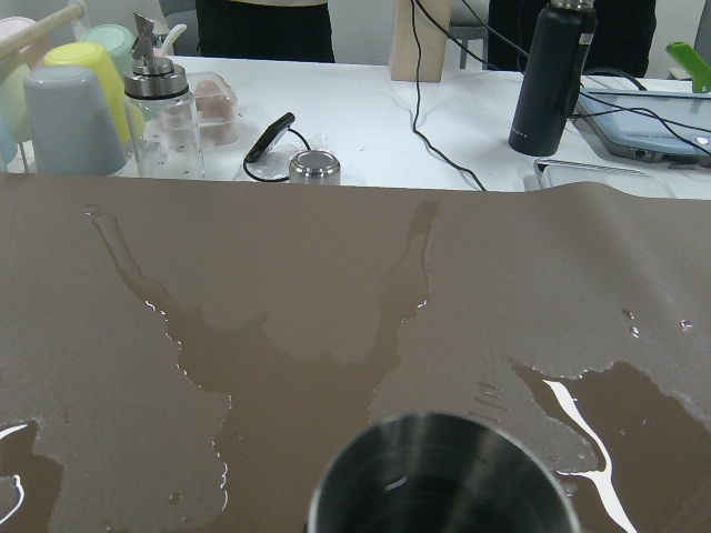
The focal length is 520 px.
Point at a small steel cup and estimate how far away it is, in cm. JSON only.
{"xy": [444, 479], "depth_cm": 11.1}
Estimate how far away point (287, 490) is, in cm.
21.5
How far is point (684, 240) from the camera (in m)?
0.378
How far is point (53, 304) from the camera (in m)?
0.295
